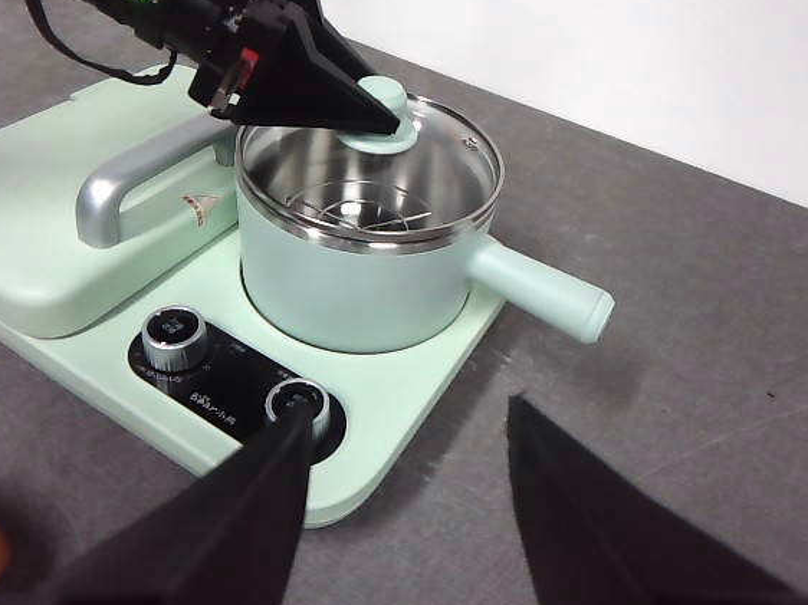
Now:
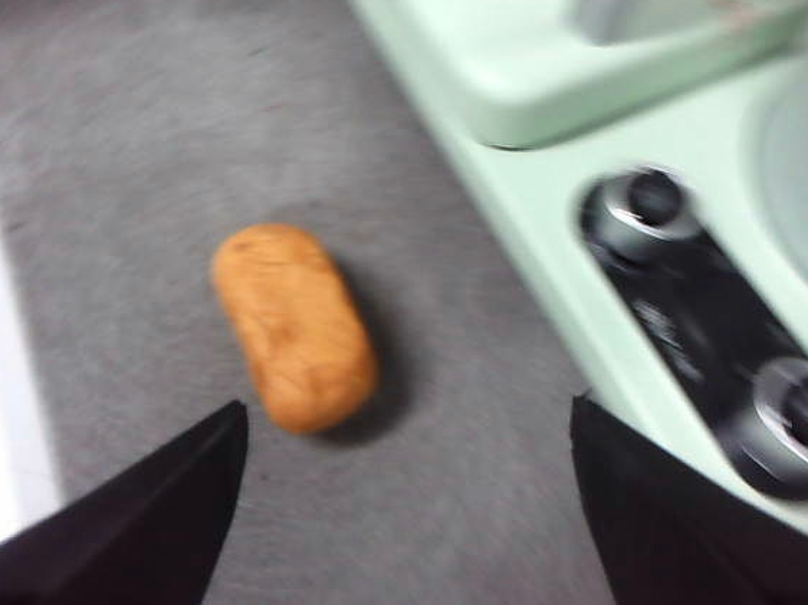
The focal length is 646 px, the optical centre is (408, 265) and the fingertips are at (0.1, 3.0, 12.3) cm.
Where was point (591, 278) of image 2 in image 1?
[160, 397]
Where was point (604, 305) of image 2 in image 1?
[175, 411]
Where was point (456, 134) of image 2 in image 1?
[27, 339]
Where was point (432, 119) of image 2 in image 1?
[8, 338]
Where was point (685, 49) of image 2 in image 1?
[172, 232]
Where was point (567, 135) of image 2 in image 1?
[112, 311]
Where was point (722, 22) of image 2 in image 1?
[193, 209]
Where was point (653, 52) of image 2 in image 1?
[147, 240]
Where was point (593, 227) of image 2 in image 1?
[147, 362]
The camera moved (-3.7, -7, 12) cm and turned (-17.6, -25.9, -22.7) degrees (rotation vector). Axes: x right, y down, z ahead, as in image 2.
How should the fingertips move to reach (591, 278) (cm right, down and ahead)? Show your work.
In image 1: (160, 397)
Lens distortion: small
Without the rotation = (160, 397) rotated by (17.6, 25.9, 22.7) degrees = (468, 153)
Disparity in y = 153 - 278 = -125 px
Pixels from centre = 153 - 265 = -112 px
Depth = (focal length * move down - pixels from centre * move ahead) / disparity = (646 * (-7) - (-112) * 12) / (-125) = (-4522 - (-1344)) / (-125) = -3178 / (-125) = 25.4 cm
Right of the camera = (x - centre x) * depth / focal length = (591 - 408) * 25.4 / 646 = 7.2 cm
Down from the camera = (y - centre y) * depth / focal length = (278 - 265) * 25.4 / 646 = 0.5 cm
Offset = (right, down, depth) - fingertips = (7.2, 0.5, 25.4) - (0.1, 3.0, 12.3) = (7.1, -2.5, 13.1) cm
If I closed now, would that point be between the fingertips? no
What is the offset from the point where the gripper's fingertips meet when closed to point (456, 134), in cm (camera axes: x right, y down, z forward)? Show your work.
In image 1: (27, 339)
Lens distortion: small
Without the rotation = (27, 339) rotated by (17.6, 25.9, 22.7) degrees = (382, 60)
Disparity in x = 382 - 456 = -74 px
Pixels from centre = 382 - 408 = -26 px
Depth = (focal length * move right - pixels from centre * move ahead) / disparity = (646 * (-3.7) - (-26) * 12) / (-74) = (-2390.2 - (-312)) / (-74) = -2078.2 / (-74) = 28.1 cm
Right of the camera = (x - centre x) * depth / focal length = (456 - 408) * 28.1 / 646 = 2.1 cm
Down from the camera = (y - centre y) * depth / focal length = (134 - 265) * 28.1 / 646 = -5.7 cm
Offset = (right, down, depth) - fingertips = (2.1, -5.7, 28.1) - (0.1, 3.0, 12.3) = (2.0, -8.7, 15.8) cm
If I closed now, would that point be between the fingertips? no
